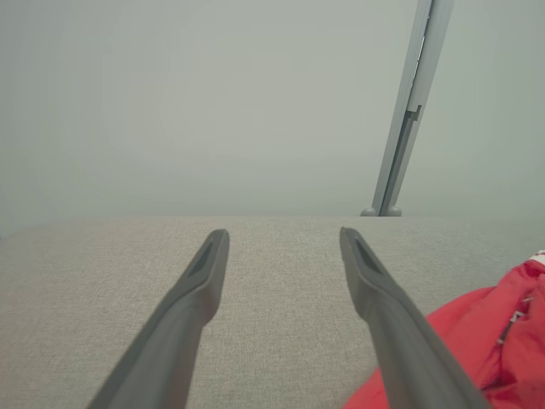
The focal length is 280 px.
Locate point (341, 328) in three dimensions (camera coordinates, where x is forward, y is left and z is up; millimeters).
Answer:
(229, -59, -106)

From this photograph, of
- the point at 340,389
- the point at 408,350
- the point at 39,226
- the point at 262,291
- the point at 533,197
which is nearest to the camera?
the point at 408,350

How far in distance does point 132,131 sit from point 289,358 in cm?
57.0

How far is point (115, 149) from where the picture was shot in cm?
61.7

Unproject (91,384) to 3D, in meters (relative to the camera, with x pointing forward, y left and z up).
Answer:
(0.187, 0.124, -0.124)

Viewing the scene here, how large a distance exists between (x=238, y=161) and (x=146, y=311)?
451 mm

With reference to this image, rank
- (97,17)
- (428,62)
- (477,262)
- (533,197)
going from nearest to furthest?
(477,262) < (97,17) < (428,62) < (533,197)

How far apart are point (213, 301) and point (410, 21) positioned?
0.684 meters

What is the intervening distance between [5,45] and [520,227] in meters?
0.957

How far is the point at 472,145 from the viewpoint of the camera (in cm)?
67.2

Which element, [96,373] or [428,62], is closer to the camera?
[96,373]

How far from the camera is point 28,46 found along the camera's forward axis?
0.520 meters

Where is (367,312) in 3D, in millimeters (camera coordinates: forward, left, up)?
(78, -28, -32)

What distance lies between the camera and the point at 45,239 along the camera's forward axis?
0.357m

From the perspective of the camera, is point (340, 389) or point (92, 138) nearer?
point (340, 389)

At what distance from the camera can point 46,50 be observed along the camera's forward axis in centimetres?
52.5

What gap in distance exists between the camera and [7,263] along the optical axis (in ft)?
1.023

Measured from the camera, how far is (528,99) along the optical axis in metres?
0.622

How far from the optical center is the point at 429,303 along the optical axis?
254 millimetres

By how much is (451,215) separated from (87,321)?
2.808 ft

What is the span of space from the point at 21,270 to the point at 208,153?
40.4 centimetres

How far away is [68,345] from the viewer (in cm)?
21.4
